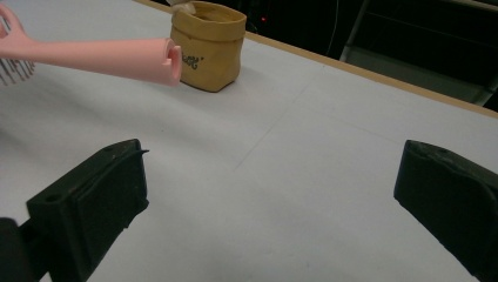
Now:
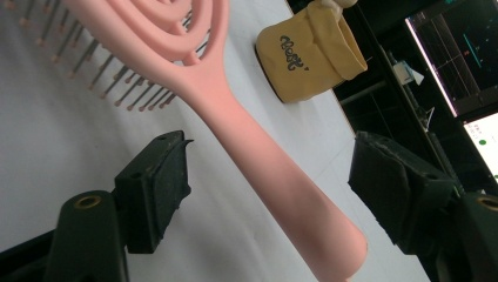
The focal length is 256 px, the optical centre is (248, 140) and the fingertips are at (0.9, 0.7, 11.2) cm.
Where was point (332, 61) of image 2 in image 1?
[209, 38]
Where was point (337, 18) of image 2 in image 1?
[190, 11]
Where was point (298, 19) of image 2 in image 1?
[173, 34]
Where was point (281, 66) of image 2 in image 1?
[189, 71]
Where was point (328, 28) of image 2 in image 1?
[188, 23]
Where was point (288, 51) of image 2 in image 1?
[184, 58]
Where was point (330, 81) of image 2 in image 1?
[227, 50]
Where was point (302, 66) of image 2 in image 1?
[198, 59]
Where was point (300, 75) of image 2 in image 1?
[204, 66]
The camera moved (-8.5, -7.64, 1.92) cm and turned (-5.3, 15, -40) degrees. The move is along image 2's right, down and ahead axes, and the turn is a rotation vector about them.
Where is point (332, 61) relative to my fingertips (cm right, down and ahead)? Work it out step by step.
In image 1: (209, 38)
Lens distortion: small
Without the rotation = (209, 38) rotated by (5.3, -15, 40) degrees = (231, -18)
Parallax in x = 231 − 332 = -101 px
Pixels from centre = 231 − 248 = -17 px
Depth = (focal length × move right − pixels from centre × move ahead) ÷ parallax = (256 × (-8.5) − (-17) × 1.92) ÷ (-101) = (-2176 − (-32.64)) ÷ (-101) = -2143.36 ÷ (-101) = 21.2 cm
Right of the camera = (x − centre x) × depth ÷ focal length = (332 − 248) × 21.2 ÷ 256 = 7.0 cm
Down from the camera = (y − centre y) × depth ÷ focal length = (61 − 140) × 21.2 ÷ 256 = -6.5 cm
From the fingertips = (right, down, depth) − fingertips = (7.0, -6.5, 21.2) − (0.9, 0.7, 11.2) = (6.1, -7.2, 10.0) cm
Between the fingers? no
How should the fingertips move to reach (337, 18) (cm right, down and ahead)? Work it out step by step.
In image 1: (190, 11)
Lens distortion: small
Without the rotation = (190, 11) rotated by (5.3, -15, 40) degrees = (234, -57)
Parallax in x = 234 − 337 = -103 px
Pixels from centre = 234 − 248 = -14 px
Depth = (focal length × move right − pixels from centre × move ahead) ÷ parallax = (256 × (-8.5) − (-14) × 1.92) ÷ (-103) = (-2176 − (-26.88)) ÷ (-103) = -2149.12 ÷ (-103) = 20.9 cm
Right of the camera = (x − centre x) × depth ÷ focal length = (337 − 248) × 20.9 ÷ 256 = 7.3 cm
Down from the camera = (y − centre y) × depth ÷ focal length = (18 − 140) × 20.9 ÷ 256 = -10.0 cm
From the fingertips = (right, down, depth) − fingertips = (7.3, -10.0, 20.9) − (0.9, 0.7, 11.2) = (6.4, -10.7, 9.7) cm
Between the fingers? no
